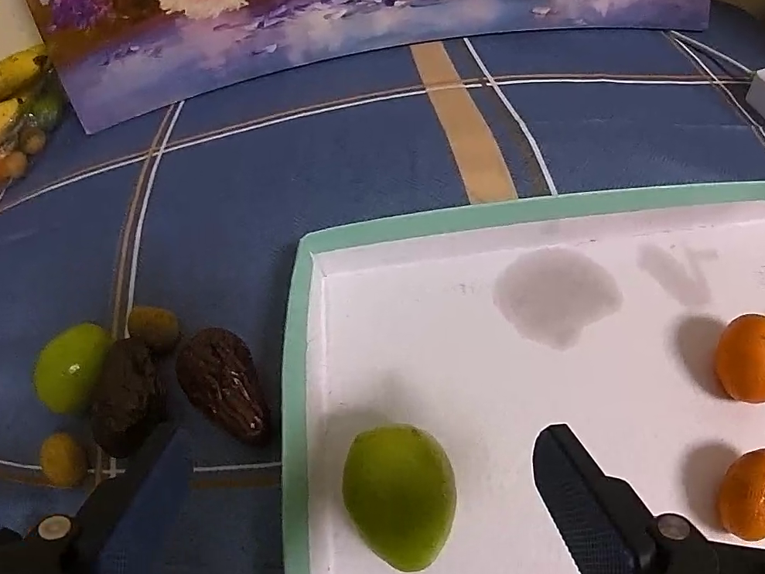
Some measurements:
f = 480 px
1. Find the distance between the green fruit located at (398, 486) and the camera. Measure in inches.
I'd estimate 5.6 in.
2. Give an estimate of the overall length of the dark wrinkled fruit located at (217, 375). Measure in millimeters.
My estimate is 50 mm.
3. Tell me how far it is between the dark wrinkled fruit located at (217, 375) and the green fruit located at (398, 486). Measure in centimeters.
It comes to 8.9 cm.
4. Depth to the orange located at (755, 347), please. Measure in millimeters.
141 mm, roughly.
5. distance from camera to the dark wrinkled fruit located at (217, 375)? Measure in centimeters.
Roughly 18.8 cm from the viewpoint.
